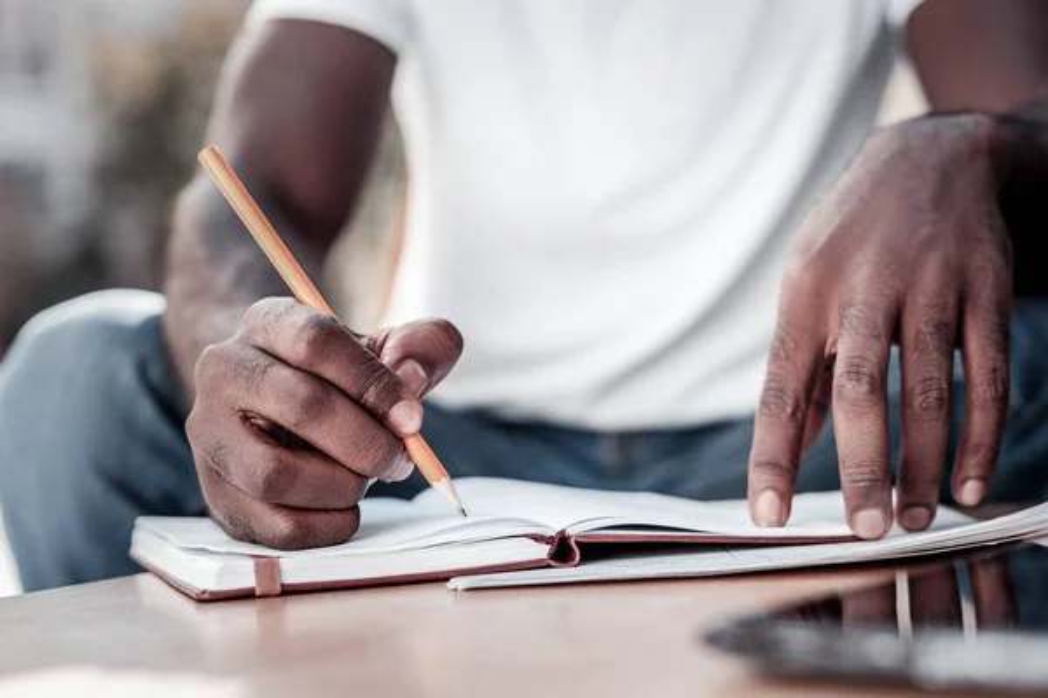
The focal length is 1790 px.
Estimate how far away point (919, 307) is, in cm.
68.5
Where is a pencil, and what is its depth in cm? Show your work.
Location: (308, 295)
Endpoints: (206, 149), (465, 512)
Span in the image = √((465 - 206)² + (512 - 149)²) = 446 px
True span ≈ 17.4 cm
Distance from the camera = focal length × true span / span in the image = 1790 × 17.4 / 446 = 69.8 cm
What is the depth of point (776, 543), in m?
0.67
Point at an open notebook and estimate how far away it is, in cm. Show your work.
Location: (544, 541)
Endpoints: (131, 555), (1047, 527)
Span in the image = √((1047 - 131)² + (555 - 527)²) = 916 px
True span ≈ 33.6 cm
Distance from the camera = focal length × true span / span in the image = 1790 × 33.6 / 916 = 65.7 cm
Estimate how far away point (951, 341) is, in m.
0.68
